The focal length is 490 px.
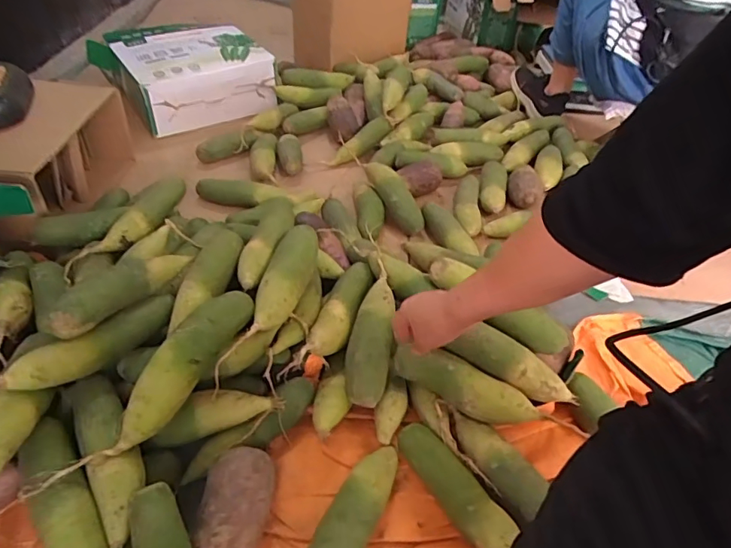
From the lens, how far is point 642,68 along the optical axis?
1.02 metres

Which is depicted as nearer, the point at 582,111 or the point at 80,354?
the point at 80,354

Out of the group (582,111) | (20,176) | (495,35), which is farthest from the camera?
(495,35)

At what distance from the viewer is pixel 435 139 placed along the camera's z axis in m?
1.32

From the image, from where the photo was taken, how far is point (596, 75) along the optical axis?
1094 mm

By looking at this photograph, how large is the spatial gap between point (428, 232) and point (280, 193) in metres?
0.32

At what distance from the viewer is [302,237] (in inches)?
29.24

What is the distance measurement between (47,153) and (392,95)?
788 millimetres

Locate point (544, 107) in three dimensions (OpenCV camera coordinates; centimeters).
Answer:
(53.8, -49.9, 147.8)

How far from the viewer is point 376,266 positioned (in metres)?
0.80

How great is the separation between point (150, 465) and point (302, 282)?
0.974 feet

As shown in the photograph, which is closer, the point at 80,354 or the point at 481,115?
the point at 80,354

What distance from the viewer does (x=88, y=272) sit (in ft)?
2.39

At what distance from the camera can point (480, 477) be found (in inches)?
23.84

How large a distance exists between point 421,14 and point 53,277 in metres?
1.62

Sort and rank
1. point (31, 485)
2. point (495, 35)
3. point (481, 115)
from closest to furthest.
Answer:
1. point (31, 485)
2. point (481, 115)
3. point (495, 35)

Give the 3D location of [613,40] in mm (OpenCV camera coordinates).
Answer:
(509, -479, 1012)

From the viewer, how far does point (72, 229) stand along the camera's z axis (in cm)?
81.3

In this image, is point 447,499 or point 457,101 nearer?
point 447,499

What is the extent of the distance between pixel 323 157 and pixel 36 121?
0.64 meters

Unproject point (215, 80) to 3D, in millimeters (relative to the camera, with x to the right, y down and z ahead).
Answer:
(-388, -499, 1276)

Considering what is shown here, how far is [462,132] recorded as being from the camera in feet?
4.33

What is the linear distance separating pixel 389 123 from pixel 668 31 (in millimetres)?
628
